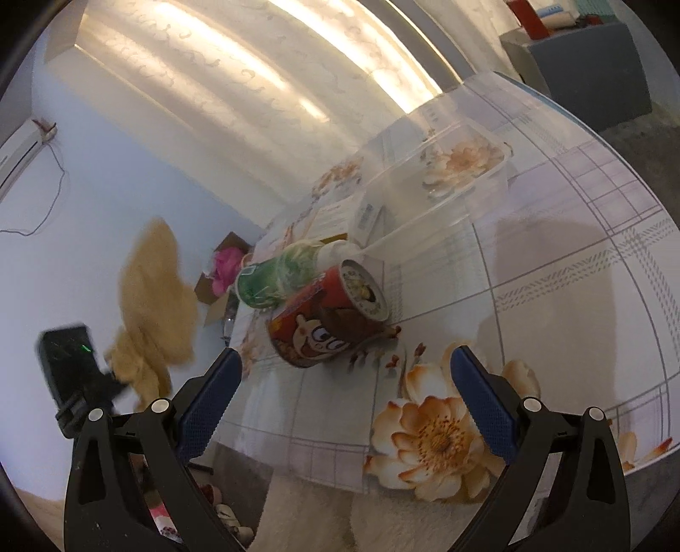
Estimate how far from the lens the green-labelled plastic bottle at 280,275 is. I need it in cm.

29 centimetres

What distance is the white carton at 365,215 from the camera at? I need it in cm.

32 centimetres

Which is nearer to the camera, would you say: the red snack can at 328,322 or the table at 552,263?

the table

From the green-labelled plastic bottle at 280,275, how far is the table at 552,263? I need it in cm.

26 centimetres

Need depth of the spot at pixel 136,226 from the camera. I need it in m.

1.42 metres

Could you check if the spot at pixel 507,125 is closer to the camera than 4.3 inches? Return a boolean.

false

